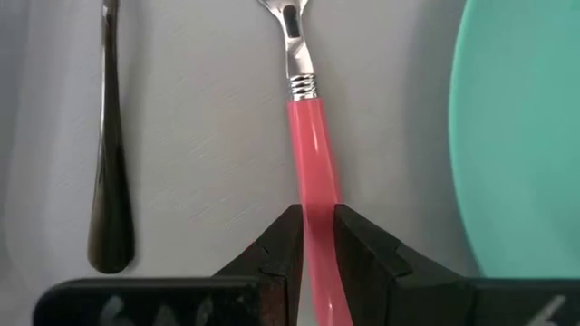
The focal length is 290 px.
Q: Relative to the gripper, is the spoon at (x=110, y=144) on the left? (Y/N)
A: Y
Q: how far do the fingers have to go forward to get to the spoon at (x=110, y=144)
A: Close to 0.7 in.
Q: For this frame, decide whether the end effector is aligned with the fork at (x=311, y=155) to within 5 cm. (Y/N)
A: Y
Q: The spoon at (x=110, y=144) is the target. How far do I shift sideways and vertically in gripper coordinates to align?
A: Shift 3.4 in left and 0.9 in up.
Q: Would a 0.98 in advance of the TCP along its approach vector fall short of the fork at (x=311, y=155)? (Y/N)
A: N
